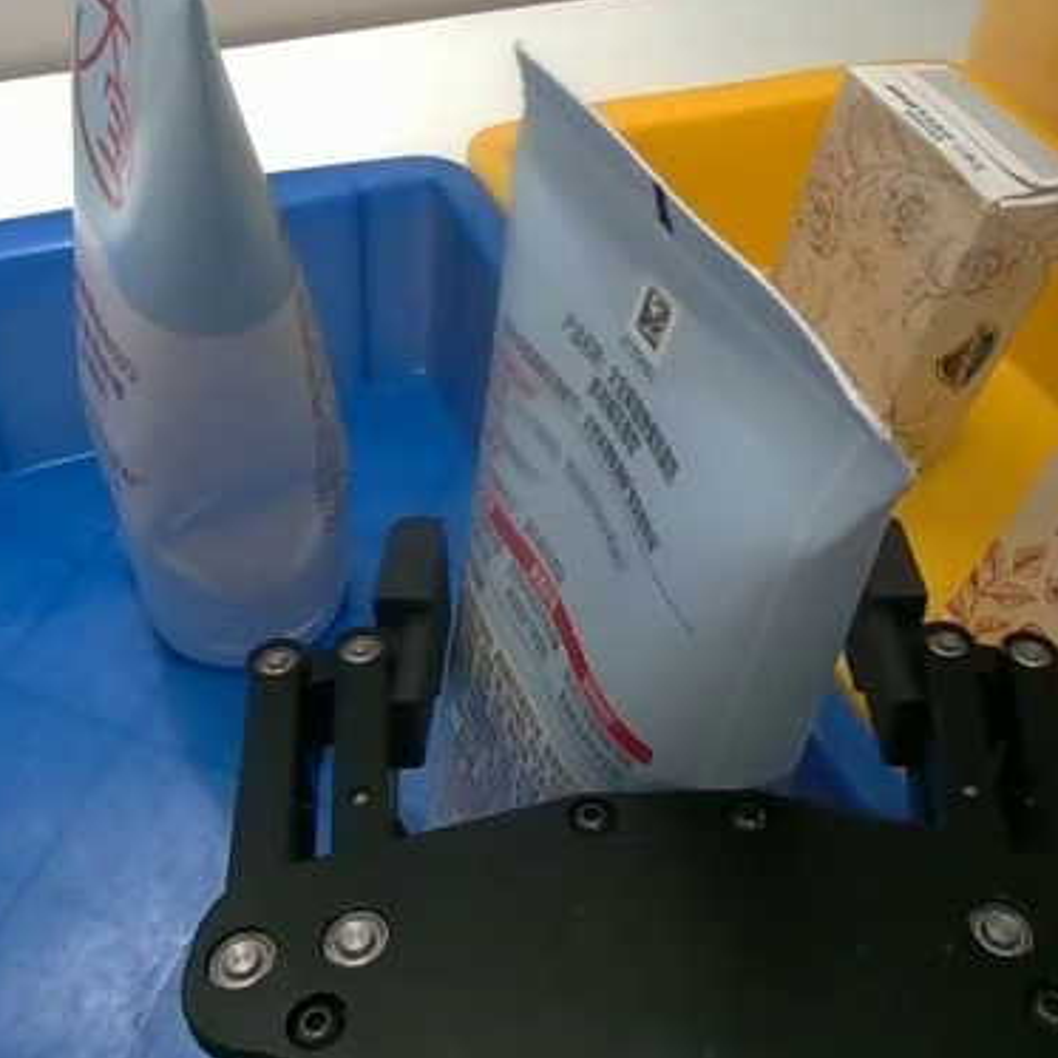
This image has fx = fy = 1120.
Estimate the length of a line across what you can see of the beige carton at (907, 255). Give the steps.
Real span ≈ 6.8 cm
Edges: (801, 190), (1019, 323)
Apparent span = √((1019 - 801)² + (323 - 190)²) = 255 px
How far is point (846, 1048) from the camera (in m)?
0.10
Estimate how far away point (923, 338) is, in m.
0.28
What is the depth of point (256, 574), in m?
0.23
